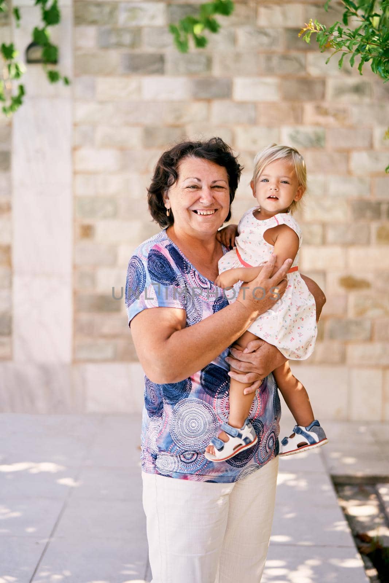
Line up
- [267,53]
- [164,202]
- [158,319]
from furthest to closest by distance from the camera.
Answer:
[267,53] > [164,202] > [158,319]

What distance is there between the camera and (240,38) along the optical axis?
4914 mm

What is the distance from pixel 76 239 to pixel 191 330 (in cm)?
363

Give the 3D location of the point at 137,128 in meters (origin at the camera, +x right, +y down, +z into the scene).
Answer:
(-0.48, -1.40, 5.00)

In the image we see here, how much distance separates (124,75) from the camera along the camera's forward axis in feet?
16.3

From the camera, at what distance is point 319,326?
5090 millimetres

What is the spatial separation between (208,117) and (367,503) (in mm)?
3268

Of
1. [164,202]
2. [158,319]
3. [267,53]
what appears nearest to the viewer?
[158,319]

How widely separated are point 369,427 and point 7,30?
15.1 feet

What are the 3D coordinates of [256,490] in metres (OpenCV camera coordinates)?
(0.20, 0.65, 1.91)

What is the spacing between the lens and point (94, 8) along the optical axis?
491 centimetres

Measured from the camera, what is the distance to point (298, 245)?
6.66 feet

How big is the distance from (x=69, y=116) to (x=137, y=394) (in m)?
2.49

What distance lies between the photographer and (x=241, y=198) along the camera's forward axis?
16.5ft

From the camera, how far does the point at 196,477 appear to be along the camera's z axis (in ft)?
5.75

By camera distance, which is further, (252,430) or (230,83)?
(230,83)

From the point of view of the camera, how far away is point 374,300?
508 centimetres

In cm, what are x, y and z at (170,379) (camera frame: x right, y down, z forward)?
(-7, 25, 167)

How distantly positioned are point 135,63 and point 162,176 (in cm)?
339

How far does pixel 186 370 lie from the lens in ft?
5.44

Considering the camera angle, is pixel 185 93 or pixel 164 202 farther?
pixel 185 93

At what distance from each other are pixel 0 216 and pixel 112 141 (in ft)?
3.89

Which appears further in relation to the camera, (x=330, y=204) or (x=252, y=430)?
(x=330, y=204)
